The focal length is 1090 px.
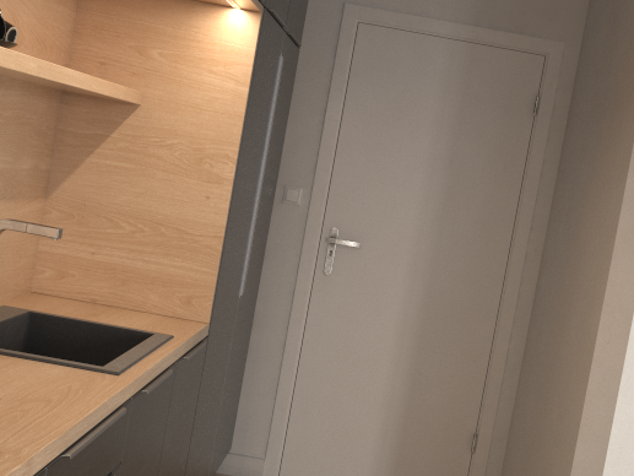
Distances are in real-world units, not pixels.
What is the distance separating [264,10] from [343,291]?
160 centimetres

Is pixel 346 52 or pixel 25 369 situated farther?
pixel 346 52

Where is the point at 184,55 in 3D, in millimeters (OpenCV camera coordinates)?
(-425, -589, 3558)

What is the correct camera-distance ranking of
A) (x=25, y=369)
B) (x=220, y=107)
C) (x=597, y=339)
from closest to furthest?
(x=25, y=369), (x=597, y=339), (x=220, y=107)

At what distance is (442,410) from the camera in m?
4.79

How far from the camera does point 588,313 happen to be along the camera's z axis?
342cm

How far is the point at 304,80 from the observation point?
4.76 metres

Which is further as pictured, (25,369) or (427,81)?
(427,81)

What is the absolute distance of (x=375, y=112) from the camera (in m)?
4.74

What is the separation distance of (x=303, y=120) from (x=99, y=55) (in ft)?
4.43

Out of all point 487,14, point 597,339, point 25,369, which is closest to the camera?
point 25,369

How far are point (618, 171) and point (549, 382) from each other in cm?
94

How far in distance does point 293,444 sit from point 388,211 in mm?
1115

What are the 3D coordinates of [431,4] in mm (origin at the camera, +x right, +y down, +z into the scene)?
(496, -1014, 4694)

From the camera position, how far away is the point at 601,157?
144 inches

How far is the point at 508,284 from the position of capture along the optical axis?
15.5 ft

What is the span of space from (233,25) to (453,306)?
70.5 inches

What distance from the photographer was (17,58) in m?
2.44

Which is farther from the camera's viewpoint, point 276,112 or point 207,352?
point 276,112

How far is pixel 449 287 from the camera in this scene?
4756mm

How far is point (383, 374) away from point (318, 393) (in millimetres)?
299

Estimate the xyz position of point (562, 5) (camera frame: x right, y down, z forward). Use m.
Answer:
(1.06, -1.01, 4.65)

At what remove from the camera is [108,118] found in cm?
359
